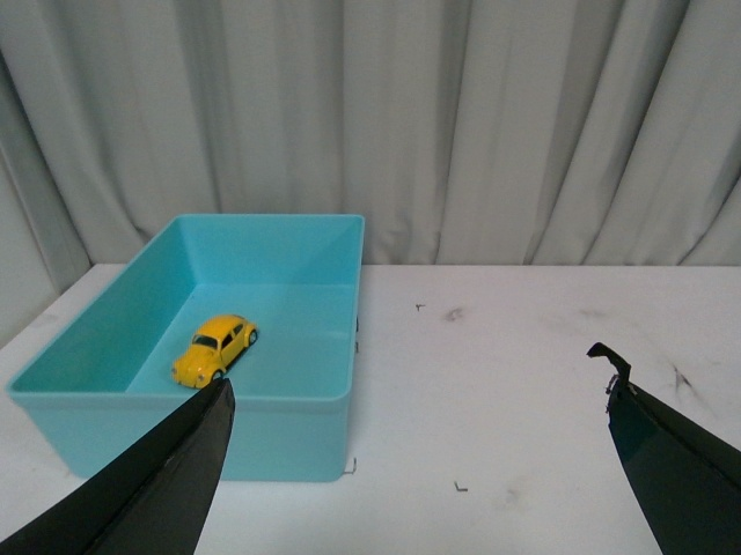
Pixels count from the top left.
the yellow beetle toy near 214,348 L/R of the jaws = left
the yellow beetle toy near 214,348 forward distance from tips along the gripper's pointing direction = 283 mm
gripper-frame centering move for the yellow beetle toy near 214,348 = 161 mm to the left and 211 mm down
